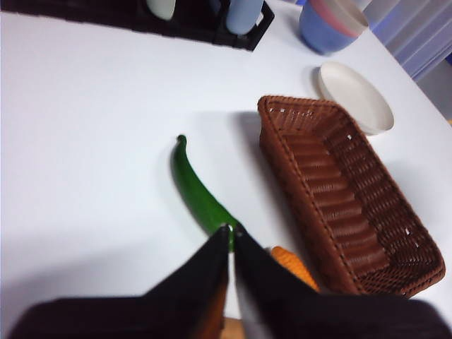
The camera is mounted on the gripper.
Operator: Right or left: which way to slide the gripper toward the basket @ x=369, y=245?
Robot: right
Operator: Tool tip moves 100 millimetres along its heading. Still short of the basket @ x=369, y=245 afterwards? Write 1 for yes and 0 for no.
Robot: 1
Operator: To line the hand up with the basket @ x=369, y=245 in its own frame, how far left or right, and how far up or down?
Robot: right by 190 millimetres; down by 180 millimetres
